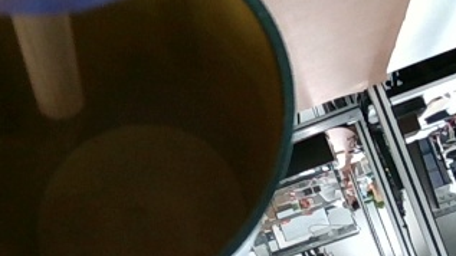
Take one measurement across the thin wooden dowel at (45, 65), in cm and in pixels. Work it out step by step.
True size ≈ 1.3 cm
Opposite edges: (26, 70), (77, 59)
Size in pixels = √((77 − 26)² + (70 − 59)²) = 52 px
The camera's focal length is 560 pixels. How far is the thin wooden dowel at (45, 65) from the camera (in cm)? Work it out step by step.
Depth = focal length × true size ÷ size in pixels = 560 × 1.3 ÷ 52 = 14.0 cm
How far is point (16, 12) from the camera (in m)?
0.094
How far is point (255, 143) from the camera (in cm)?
14.2
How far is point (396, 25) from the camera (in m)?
1.141
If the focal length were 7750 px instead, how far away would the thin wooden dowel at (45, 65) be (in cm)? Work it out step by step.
Depth = focal length × true size ÷ size in pixels = 7750 × 1.3 ÷ 52 = 193.8 cm
